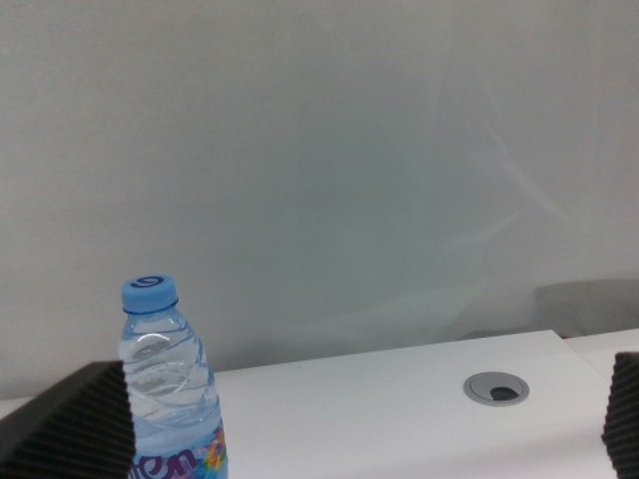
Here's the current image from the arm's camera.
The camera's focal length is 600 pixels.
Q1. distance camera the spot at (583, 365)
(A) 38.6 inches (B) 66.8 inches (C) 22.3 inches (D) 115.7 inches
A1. C

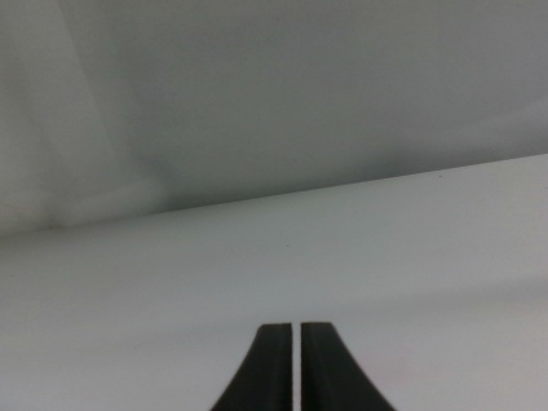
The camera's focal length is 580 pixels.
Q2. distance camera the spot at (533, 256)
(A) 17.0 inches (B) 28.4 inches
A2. A

